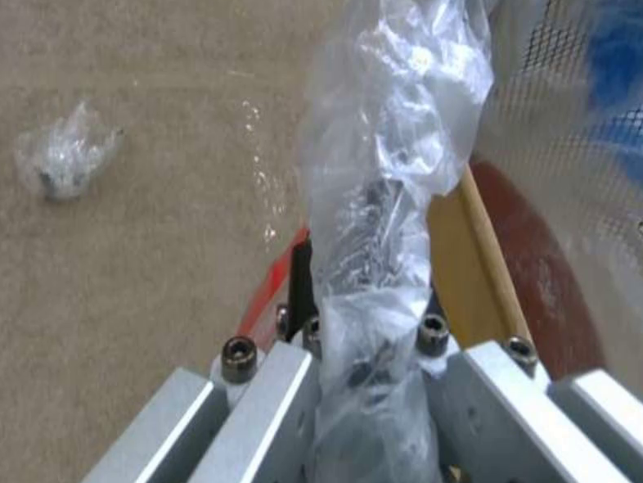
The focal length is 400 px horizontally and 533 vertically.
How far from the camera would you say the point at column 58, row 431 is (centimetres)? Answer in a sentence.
Looking through the camera, the point at column 58, row 431 is about 37 cm away.
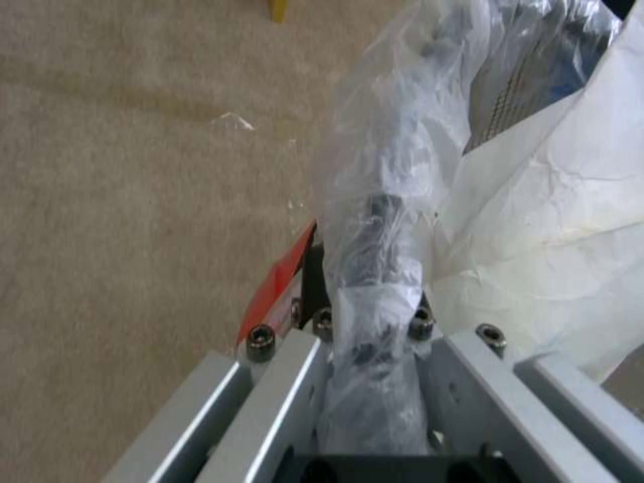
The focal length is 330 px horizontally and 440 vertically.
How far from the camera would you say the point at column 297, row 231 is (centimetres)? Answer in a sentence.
Looking through the camera, the point at column 297, row 231 is about 60 cm away.
